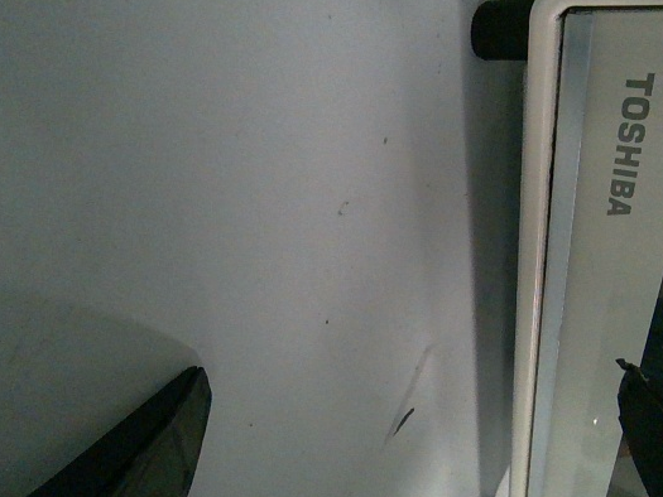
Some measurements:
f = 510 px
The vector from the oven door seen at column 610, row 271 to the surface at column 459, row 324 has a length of 7 cm.
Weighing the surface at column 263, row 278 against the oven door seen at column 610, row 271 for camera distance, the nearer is the surface at column 263, row 278.
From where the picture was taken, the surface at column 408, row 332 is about 16 cm away.
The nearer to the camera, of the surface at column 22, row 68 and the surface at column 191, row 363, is the surface at column 22, row 68.
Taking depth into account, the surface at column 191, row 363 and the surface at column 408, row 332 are 9 cm apart.
